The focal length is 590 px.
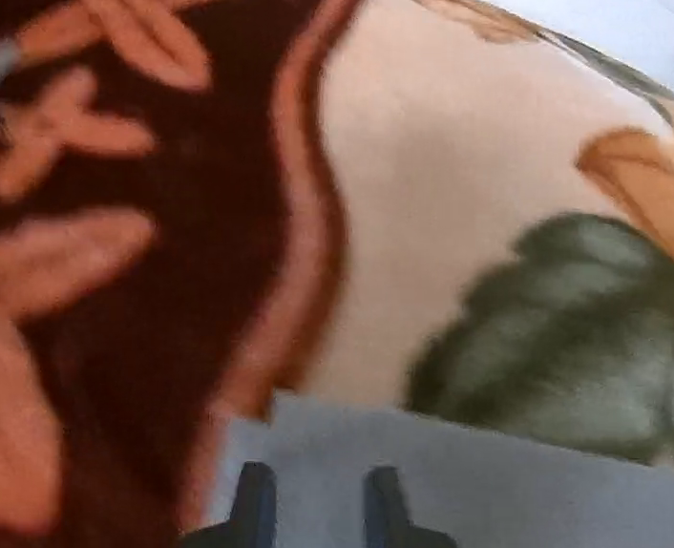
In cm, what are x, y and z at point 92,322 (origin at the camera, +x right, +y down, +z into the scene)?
(-8.4, 1.5, 18.8)

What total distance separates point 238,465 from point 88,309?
0.261ft

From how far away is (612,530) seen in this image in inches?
6.37

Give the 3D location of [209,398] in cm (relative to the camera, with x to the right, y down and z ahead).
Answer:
(-4.0, 3.9, 17.8)

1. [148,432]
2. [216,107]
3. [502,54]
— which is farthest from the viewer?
[502,54]

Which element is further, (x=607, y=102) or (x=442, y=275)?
(x=607, y=102)

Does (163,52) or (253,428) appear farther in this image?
(163,52)

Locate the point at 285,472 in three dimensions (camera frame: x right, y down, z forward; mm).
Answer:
(-14, 55, 156)

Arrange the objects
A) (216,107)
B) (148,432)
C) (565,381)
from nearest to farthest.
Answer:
(148,432) → (565,381) → (216,107)

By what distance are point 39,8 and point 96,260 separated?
223 mm

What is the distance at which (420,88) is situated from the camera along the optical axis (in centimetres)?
35.0

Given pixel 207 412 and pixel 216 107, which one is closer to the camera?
pixel 207 412

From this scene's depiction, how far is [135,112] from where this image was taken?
0.908 ft

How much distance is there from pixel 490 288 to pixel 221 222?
122 millimetres

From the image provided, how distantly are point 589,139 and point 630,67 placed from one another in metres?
0.295

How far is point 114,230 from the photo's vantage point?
0.223m

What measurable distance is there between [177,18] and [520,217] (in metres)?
0.236

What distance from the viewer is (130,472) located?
152 millimetres

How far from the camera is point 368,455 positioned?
0.164 meters

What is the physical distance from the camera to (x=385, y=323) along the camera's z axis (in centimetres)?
22.5

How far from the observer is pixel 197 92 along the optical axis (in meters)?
0.298

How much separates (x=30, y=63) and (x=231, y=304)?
0.671ft

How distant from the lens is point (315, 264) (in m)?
0.239
